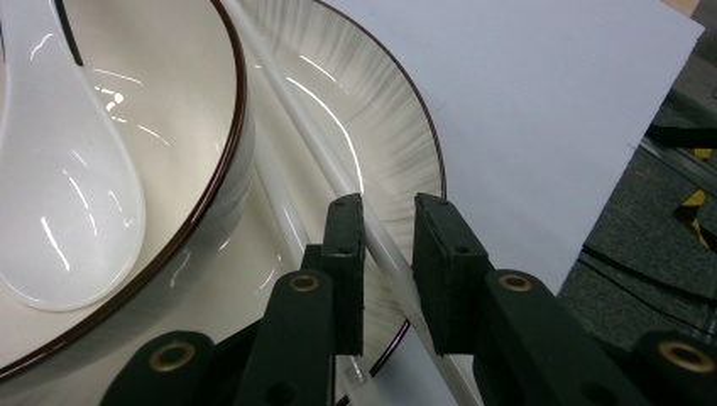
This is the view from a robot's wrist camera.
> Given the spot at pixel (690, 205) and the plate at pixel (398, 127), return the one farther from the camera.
The spot at pixel (690, 205)
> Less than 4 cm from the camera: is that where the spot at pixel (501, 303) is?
No
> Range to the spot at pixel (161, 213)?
13.7 cm
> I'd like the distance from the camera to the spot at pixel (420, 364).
13.1 cm
